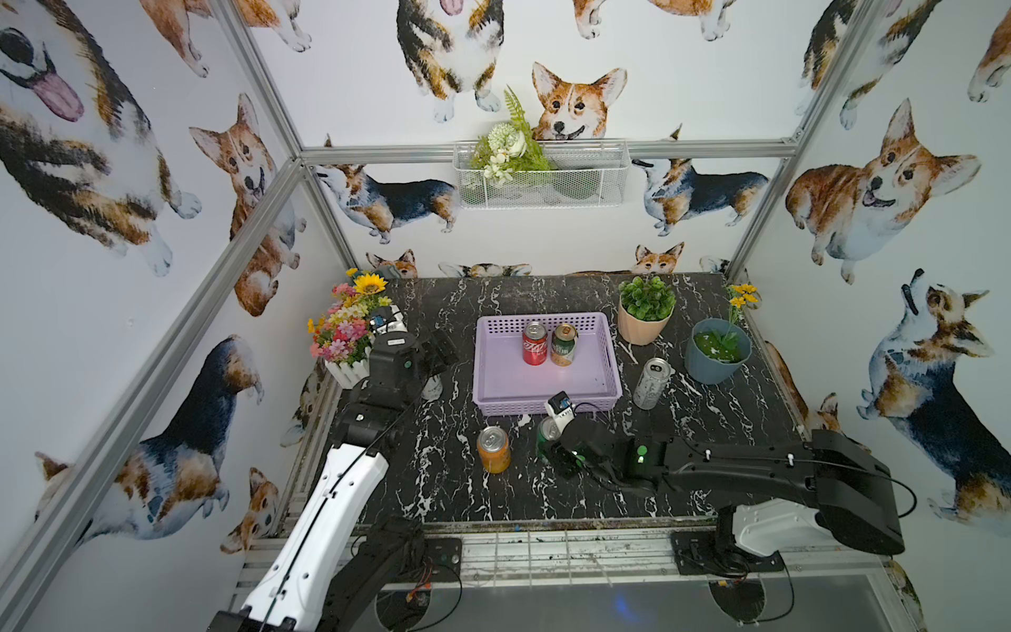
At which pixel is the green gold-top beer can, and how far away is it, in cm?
(564, 338), 95.6 cm
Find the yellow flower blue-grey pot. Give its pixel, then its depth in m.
(715, 346), 0.981 m
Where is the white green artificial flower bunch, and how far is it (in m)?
(496, 165), 0.812 m
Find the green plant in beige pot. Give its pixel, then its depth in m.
(647, 305), 0.984 m
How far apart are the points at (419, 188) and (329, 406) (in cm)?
60.4
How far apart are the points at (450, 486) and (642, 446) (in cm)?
45.6
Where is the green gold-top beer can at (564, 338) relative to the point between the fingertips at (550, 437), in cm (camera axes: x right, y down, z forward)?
4.1, -19.3, 14.8
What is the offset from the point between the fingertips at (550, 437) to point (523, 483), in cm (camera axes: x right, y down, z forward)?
-5.7, 11.1, 3.8
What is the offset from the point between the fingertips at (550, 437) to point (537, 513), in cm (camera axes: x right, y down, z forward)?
-2.6, 15.7, 0.2
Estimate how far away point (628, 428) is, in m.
0.925
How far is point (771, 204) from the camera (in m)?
1.056
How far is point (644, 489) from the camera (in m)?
0.568
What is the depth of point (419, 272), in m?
1.271
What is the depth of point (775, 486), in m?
0.470
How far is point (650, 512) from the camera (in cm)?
81.0
